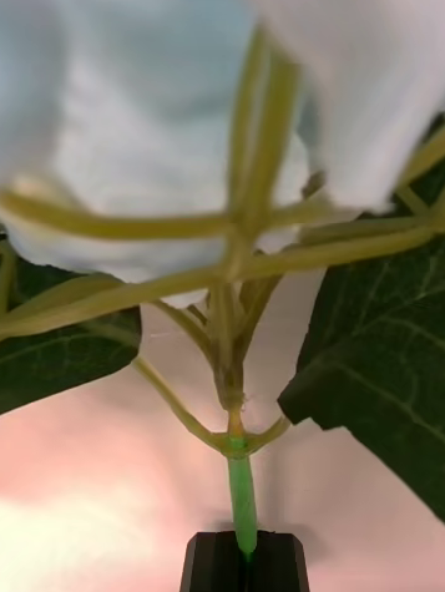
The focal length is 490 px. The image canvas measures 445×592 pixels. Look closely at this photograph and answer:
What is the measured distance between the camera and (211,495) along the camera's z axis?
105mm

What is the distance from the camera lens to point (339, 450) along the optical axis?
9.8cm

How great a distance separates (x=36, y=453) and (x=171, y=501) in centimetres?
3.1

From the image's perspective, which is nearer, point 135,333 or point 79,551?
point 135,333

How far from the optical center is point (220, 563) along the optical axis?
0.302 ft

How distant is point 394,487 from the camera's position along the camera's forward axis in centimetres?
9.9

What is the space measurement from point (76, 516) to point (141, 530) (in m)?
0.01

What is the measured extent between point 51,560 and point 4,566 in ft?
0.04

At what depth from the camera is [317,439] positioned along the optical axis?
0.323 ft

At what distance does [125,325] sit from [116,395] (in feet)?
0.08

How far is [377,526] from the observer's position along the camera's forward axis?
0.333ft

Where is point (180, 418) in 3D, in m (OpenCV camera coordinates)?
(-0.009, 0.025, 0.101)

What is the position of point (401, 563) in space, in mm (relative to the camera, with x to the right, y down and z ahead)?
(39, 58, 103)

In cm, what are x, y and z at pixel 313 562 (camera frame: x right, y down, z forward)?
(2.0, 5.9, 10.5)

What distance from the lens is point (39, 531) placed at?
4.44 inches

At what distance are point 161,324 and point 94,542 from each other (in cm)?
5.6

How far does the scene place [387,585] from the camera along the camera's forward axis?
10.4cm

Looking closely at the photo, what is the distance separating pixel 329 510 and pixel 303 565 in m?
0.01

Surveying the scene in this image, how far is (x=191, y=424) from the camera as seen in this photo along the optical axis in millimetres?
101
